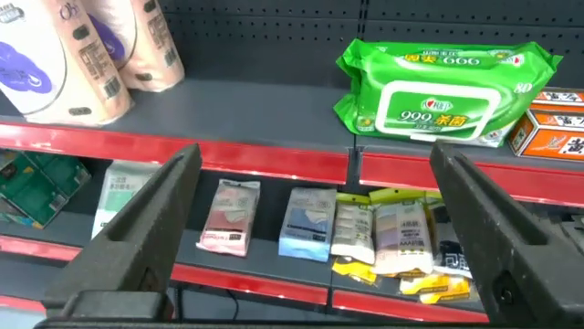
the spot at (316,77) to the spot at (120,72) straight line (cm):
29.8
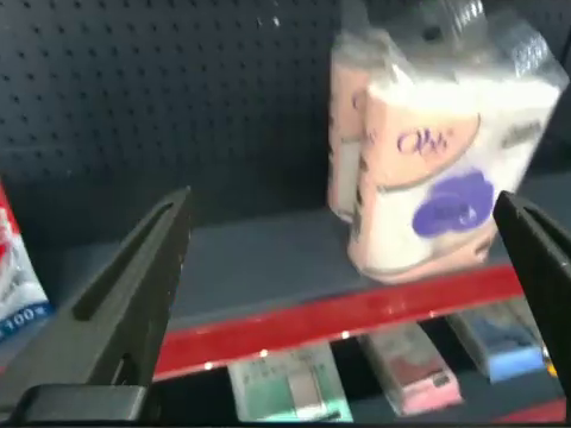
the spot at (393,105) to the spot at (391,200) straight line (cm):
7.8
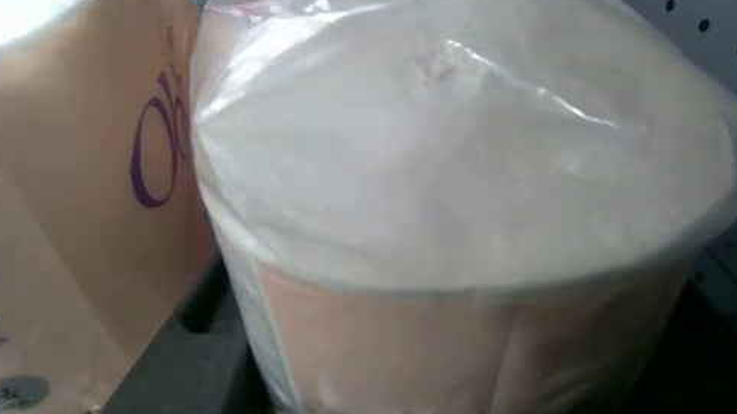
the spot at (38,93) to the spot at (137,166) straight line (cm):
2.7
